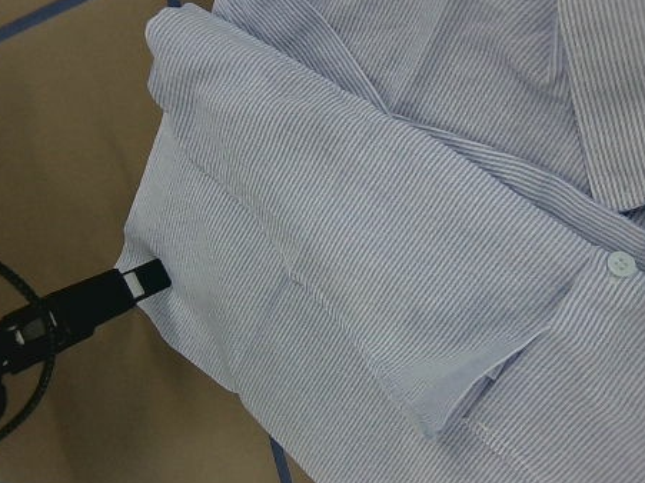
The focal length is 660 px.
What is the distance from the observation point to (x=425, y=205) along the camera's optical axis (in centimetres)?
33.3

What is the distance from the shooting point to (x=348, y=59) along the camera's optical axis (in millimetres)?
360

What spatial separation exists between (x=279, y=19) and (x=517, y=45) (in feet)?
0.456

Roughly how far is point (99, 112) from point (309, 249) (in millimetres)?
210

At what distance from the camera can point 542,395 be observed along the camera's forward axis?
0.320m

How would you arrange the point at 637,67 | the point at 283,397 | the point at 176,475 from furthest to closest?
the point at 176,475, the point at 283,397, the point at 637,67

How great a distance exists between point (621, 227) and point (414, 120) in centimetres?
11.7

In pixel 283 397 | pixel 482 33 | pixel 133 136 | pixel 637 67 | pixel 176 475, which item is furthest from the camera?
pixel 176 475

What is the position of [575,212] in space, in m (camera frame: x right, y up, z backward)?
(0.122, 0.014, -0.315)

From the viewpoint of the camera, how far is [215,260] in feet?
1.377

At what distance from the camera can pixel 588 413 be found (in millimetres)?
309

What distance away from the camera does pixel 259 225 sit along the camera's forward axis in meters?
0.401

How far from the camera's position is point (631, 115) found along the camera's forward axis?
0.292 meters

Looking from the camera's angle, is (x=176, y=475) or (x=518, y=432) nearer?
(x=518, y=432)

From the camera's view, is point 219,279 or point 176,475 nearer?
point 219,279

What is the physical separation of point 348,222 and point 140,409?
10.64 inches

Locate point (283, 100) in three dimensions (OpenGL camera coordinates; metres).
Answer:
(-0.021, 0.075, -0.352)

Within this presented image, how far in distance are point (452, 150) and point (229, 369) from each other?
20.5 centimetres

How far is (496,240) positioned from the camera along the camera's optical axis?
1.046ft

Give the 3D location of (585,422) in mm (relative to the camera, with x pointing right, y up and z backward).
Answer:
(124, -85, -311)

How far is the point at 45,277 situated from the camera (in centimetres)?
55.5

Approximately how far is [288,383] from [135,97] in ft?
0.723

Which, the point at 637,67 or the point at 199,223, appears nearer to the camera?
the point at 637,67
